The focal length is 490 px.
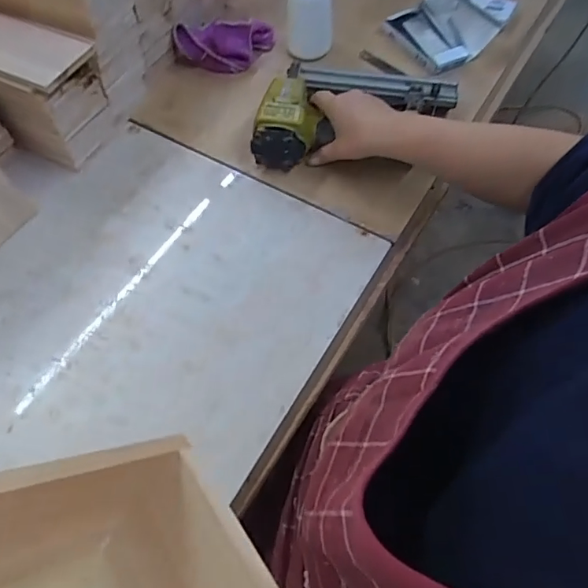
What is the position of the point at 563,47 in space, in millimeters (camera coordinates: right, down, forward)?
(615, -564, 1121)

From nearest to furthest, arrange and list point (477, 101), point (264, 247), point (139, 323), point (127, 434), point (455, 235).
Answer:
point (127, 434) < point (139, 323) < point (264, 247) < point (477, 101) < point (455, 235)

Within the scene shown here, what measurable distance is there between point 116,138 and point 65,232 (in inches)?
5.82

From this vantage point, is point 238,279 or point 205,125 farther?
point 205,125

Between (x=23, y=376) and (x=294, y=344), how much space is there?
0.840 feet

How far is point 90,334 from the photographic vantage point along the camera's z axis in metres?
0.472

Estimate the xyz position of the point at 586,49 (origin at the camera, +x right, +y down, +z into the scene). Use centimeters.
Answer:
(82.8, -69.1, 138.9)

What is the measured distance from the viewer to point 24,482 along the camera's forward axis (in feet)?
0.557

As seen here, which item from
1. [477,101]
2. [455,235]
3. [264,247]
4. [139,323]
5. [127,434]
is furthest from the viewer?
[455,235]

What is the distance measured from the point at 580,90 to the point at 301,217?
1.377 m

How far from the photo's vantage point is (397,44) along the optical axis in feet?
2.214

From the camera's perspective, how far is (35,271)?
0.513 m

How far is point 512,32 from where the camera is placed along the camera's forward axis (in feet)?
2.218

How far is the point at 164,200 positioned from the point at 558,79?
135.6 cm

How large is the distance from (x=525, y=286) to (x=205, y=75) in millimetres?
549

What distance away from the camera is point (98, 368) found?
1.508ft

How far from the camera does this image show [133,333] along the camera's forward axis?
18.74 inches

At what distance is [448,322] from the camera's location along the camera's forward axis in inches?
11.95

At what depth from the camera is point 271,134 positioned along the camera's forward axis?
53.2 cm

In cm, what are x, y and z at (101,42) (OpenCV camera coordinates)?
(-21.2, -27.7, 52.8)

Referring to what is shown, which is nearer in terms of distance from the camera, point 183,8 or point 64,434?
point 64,434

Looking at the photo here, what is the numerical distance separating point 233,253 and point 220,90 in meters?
0.269
